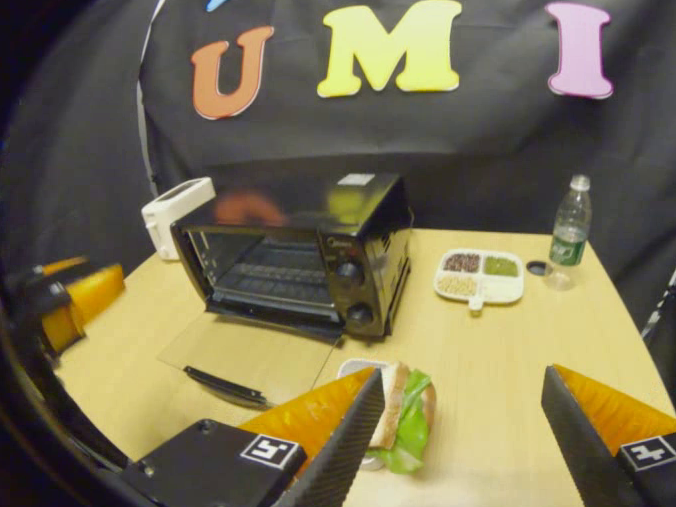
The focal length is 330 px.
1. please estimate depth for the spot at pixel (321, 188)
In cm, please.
49.8 cm.
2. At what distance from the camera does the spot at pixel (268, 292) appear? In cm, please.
53.8 cm.
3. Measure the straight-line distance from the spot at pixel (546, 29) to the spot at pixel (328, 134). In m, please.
0.581 m.
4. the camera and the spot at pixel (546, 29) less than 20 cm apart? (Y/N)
N.
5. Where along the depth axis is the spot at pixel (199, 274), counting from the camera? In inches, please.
19.7 in.
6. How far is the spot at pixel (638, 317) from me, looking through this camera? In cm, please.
62.4 cm.
